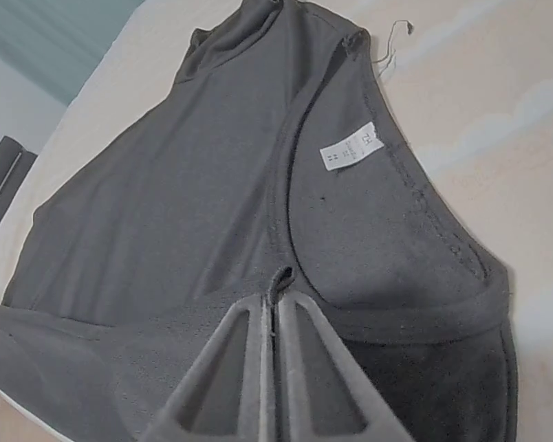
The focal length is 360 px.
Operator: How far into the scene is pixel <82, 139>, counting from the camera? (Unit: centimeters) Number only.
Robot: 63.6
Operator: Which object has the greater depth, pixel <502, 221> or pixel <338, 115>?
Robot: pixel <338, 115>
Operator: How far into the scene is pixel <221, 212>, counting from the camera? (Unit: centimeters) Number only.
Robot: 22.8
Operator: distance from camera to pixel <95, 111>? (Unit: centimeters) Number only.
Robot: 68.5
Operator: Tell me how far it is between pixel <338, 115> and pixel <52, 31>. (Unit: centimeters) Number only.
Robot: 234.8
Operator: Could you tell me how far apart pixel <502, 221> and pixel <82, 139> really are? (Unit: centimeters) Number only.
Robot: 71.1
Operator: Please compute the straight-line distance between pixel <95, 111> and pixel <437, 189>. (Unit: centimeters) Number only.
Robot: 74.0
